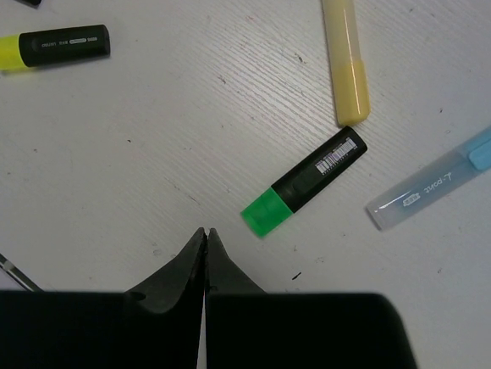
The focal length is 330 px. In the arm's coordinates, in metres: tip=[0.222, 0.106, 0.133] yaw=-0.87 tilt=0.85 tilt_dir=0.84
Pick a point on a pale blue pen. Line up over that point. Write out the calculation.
Pale blue pen: at (467, 161)
Spot straight below the gripper: (236, 212)
Offset right in the image: about 0.163 m
Offset up in the image: about 0.040 m
Image right, in the arm's axes = (cos(yaw), sin(yaw)) = (cos(-0.87), sin(-0.87)) = (0.645, -0.764)
Image up, in the arm's axes = (-sin(yaw), cos(yaw)) = (0.764, 0.645)
Move = offset right * image right + offset up * image up = 0.163 * (0.645, -0.764) + 0.040 * (0.764, 0.645) = (0.136, -0.099) m
New position = tip + move = (0.222, 0.106) + (0.136, -0.099) = (0.358, 0.007) m
Length of the move = sqrt(0.136^2 + (-0.099)^2) = 0.168 m
Lined up before moving (within 0.02 m)? 0.168 >= 0.02, so no
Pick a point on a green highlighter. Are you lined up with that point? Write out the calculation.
Green highlighter: at (317, 171)
Spot straight below the gripper: (236, 212)
Offset right in the image: about 0.062 m
Offset up in the image: about 0.033 m
Image right, in the arm's axes = (cos(yaw), sin(yaw)) = (cos(-0.87), sin(-0.87)) = (0.645, -0.764)
Image up, in the arm's axes = (-sin(yaw), cos(yaw)) = (0.764, 0.645)
Move = offset right * image right + offset up * image up = 0.062 * (0.645, -0.764) + 0.033 * (0.764, 0.645) = (0.065, -0.026) m
New position = tip + move = (0.222, 0.106) + (0.065, -0.026) = (0.287, 0.080) m
Length of the move = sqrt(0.065^2 + (-0.026)^2) = 0.070 m
Lined up (within 0.02 m)? 0.070 >= 0.02, so no
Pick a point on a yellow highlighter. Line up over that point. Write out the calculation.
Yellow highlighter: at (350, 91)
Spot straight below the gripper: (236, 212)
Offset right in the image: about 0.083 m
Offset up in the image: about 0.089 m
Image right, in the arm's axes = (cos(yaw), sin(yaw)) = (cos(-0.87), sin(-0.87)) = (0.645, -0.764)
Image up, in the arm's axes = (-sin(yaw), cos(yaw)) = (0.764, 0.645)
Move = offset right * image right + offset up * image up = 0.083 * (0.645, -0.764) + 0.089 * (0.764, 0.645) = (0.122, -0.006) m
New position = tip + move = (0.222, 0.106) + (0.122, -0.006) = (0.344, 0.100) m
Length of the move = sqrt(0.122^2 + (-0.006)^2) = 0.122 m
Lined up before moving (within 0.02 m)? 0.122 >= 0.02, so no
